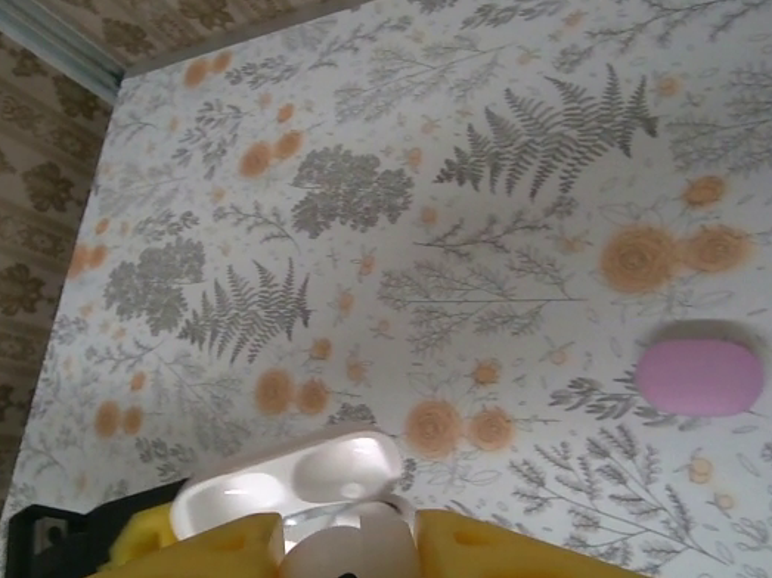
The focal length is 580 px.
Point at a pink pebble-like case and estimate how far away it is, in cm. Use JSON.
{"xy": [687, 376], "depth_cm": 30.7}
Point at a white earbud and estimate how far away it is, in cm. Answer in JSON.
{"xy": [343, 575], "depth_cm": 8.2}
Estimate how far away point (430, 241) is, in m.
0.446
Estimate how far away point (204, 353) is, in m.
0.544
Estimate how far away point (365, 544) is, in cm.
8.4
